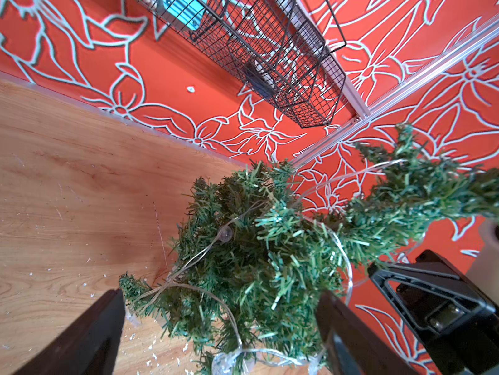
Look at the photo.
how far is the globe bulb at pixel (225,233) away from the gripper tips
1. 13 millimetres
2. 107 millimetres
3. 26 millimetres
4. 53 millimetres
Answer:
2
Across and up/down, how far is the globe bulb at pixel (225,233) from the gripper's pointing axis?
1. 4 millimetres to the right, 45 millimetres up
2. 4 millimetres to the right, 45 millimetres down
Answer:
2
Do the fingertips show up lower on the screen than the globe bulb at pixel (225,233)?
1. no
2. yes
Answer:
2
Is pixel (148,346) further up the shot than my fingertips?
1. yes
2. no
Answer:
2
